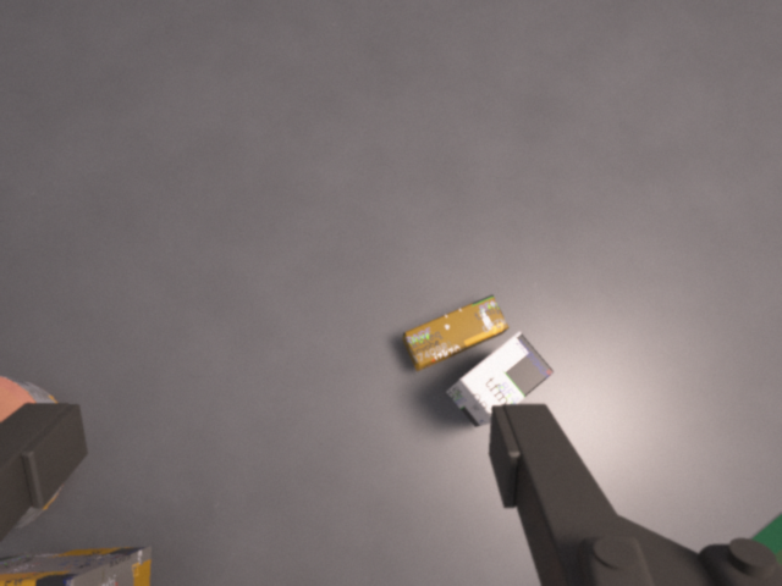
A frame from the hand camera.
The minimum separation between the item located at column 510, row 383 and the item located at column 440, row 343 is 0.8 centimetres.
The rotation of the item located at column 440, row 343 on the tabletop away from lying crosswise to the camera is 24 degrees.
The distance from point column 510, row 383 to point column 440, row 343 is 5.8 centimetres.
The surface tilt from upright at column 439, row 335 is 90 degrees.
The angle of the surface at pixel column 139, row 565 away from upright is 0 degrees.
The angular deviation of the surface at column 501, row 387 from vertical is 90 degrees.
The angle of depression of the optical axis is 75 degrees.
